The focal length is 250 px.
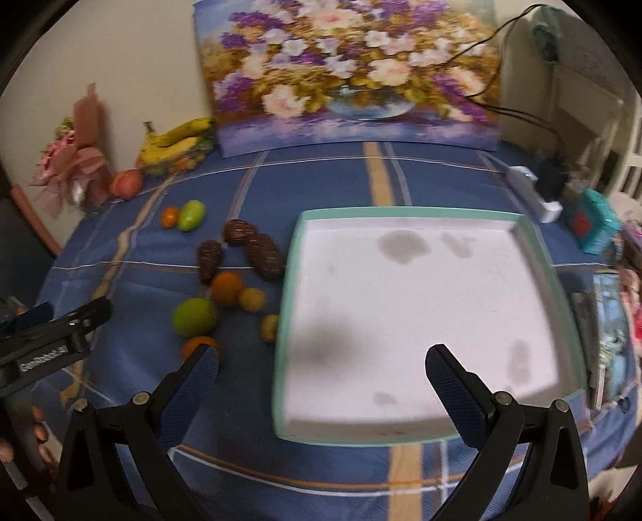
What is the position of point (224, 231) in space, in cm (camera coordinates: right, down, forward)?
(-11.9, -5.5, 28.7)

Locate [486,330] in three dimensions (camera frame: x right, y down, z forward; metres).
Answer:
(0.162, 0.055, 0.196)

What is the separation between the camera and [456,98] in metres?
0.320

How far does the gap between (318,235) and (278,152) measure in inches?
9.68

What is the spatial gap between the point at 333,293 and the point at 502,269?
0.201 m

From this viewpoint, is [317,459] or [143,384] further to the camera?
[143,384]

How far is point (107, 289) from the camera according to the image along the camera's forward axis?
0.289m

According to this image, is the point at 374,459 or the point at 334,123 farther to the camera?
the point at 334,123

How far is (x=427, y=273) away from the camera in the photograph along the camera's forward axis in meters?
0.241

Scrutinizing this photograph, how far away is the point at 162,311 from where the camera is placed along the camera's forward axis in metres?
0.255

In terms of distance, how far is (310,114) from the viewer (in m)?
0.388

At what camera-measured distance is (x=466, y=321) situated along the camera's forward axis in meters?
0.205

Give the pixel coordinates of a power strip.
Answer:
(534, 192)

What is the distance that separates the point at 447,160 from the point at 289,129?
29.8 cm

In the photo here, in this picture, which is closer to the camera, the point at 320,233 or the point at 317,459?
the point at 317,459

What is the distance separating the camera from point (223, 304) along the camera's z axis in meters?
0.237

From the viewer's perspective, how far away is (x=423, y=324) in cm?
21.1

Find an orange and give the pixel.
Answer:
(190,346)

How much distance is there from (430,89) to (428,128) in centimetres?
8.1
